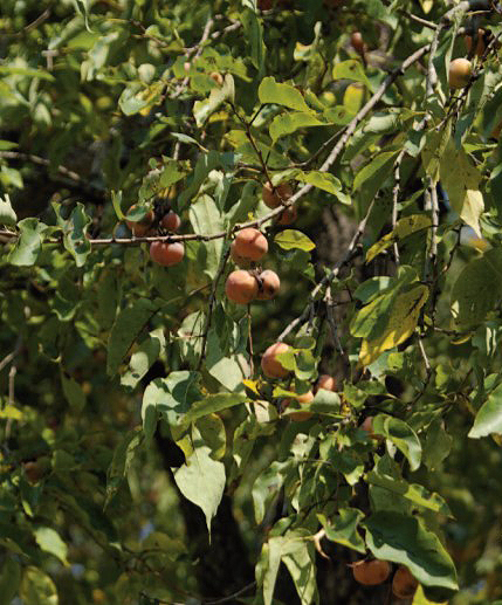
Prompt: Does the persimmon at pixel (273, 361) have a width larger than 0.2ft? Yes or no?
Response: No

Prompt: Could you tell me whether the persimmon cluster at pixel (246, 274) would fit into a gap 0.08ft wide? Yes or no?
Response: No

Prompt: Which of the thin twig at pixel (212, 304) and the persimmon cluster at pixel (246, 274) is the physically bigger object? Tell me briefly.
Response: The thin twig, at its longest.

Prompt: How much does the leaf at pixel (462, 185) measure along its longest side? Report lengths in feet. Tell me briefly.
Response: About 0.3ft, I think.

